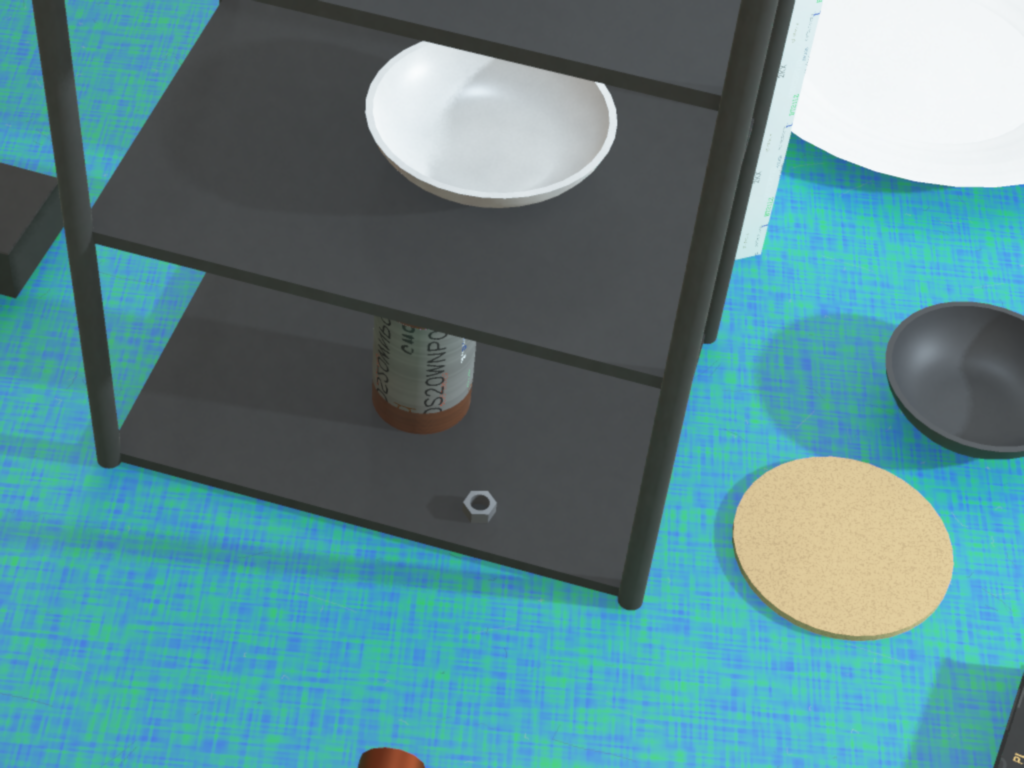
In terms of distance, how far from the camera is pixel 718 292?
2.945ft

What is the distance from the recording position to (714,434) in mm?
887

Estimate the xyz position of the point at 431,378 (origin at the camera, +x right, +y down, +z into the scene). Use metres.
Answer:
(-0.036, -0.002, 0.836)

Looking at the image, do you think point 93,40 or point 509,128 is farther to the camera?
point 93,40

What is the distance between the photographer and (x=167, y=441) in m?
0.85

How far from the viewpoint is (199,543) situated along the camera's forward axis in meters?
0.82

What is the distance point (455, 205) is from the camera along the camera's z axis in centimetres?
76.7

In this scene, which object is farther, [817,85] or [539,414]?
[817,85]

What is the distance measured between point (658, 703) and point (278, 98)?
0.30m

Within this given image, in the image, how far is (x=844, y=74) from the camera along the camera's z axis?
106.4cm

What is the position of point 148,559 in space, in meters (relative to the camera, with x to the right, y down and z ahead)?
(-0.157, 0.076, 0.816)

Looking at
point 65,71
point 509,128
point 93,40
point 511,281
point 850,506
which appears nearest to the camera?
point 65,71

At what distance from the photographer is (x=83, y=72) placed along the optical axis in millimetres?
1022

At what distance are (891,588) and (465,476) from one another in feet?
0.64

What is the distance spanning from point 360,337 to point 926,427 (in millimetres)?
268

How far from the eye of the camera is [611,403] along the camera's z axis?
88.6cm

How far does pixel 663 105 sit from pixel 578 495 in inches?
6.97
